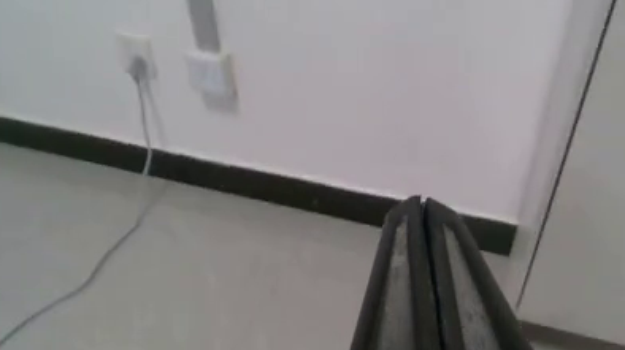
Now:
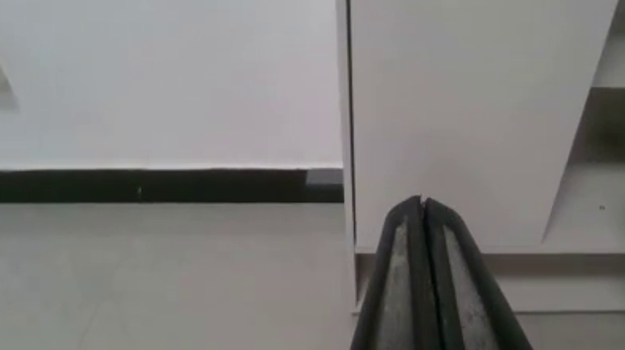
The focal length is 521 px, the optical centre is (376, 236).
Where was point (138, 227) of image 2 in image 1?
[312, 235]
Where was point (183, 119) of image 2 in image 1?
[374, 149]
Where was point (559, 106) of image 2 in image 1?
out of view
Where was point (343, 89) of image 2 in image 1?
[553, 179]
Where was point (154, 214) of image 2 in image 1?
[327, 226]
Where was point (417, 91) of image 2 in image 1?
out of view
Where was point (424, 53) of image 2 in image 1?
out of view
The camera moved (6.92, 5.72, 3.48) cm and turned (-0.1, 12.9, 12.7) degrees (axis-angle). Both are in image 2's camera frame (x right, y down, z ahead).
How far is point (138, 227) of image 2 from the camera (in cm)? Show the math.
Match in image 1: (312, 235)
Lens distortion: small
Without the rotation = (312, 235) rotated by (0.1, -12.9, -12.7) degrees = (190, 262)
Parallax in x = 190 - 138 = 52 px
Pixels from centre = 190 - 376 = -186 px
Depth = (focal length * move right - pixels from centre * move ahead) / parallax = (521 * 6.92 - (-186) * 3.48) / 52 = (3605.32 - (-647.28)) / 52 = 4252.6 / 52 = 81.8 cm
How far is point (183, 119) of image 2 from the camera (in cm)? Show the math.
Match in image 1: (374, 149)
Lens distortion: small
Without the rotation = (374, 149) rotated by (0.1, -12.9, -12.7) degrees = (235, 161)
Parallax in x = 235 - 183 = 52 px
Pixels from centre = 235 - 376 = -141 px
Depth = (focal length * move right - pixels from centre * move ahead) / parallax = (521 * 6.92 - (-141) * 3.48) / 52 = (3605.32 - (-490.68)) / 52 = 4096 / 52 = 78.8 cm
